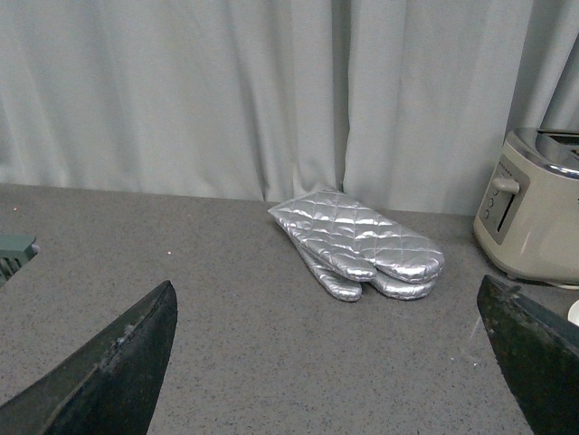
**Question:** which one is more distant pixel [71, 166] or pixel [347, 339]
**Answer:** Pixel [71, 166].

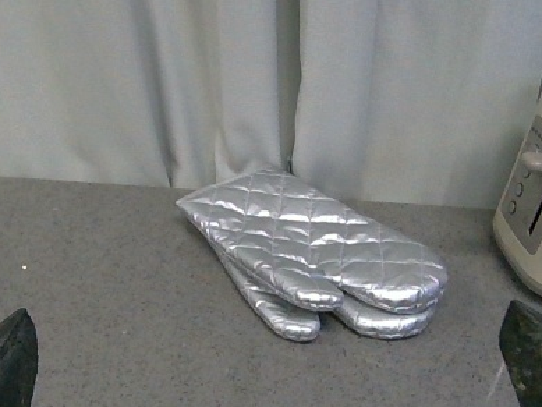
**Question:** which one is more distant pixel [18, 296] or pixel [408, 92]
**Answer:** Pixel [408, 92].

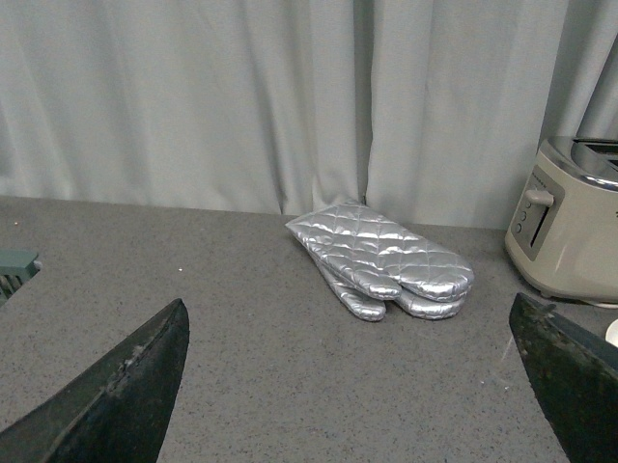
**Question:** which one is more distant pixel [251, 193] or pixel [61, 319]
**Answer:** Pixel [251, 193].

